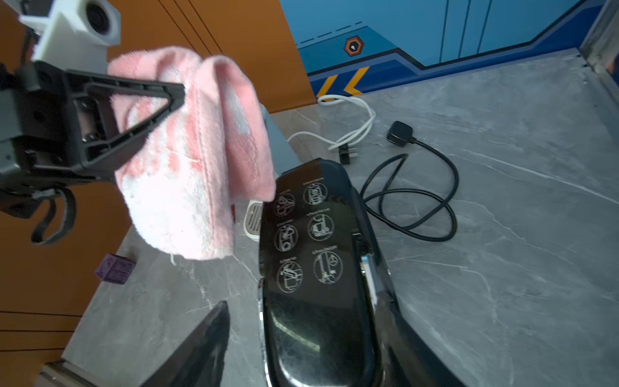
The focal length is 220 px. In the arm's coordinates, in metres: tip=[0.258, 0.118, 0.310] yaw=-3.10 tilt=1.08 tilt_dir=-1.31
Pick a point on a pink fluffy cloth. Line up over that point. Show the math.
Pink fluffy cloth: at (203, 163)
Spot straight below the gripper: (339, 321)
Error right in the image ≈ -0.060 m
Error up in the image ≈ 0.079 m
Image right, in the arm's axes = (cos(yaw), sin(yaw)) = (cos(-3.10), sin(-3.10)) = (-0.999, -0.042)
Image up, in the arm's axes = (-sin(yaw), cos(yaw)) = (0.042, -0.999)
Move = error right × image right + error up × image up = -0.060 × (-0.999, -0.042) + 0.079 × (0.042, -0.999) = (0.063, -0.076) m
Goal = tip + move = (0.258, 0.118) + (0.063, -0.076) = (0.321, 0.042) m
Length of the move = √(0.063² + (-0.076)²) = 0.099 m
Lined up to begin with (within 0.02 m)? 0.099 ≥ 0.02, so no
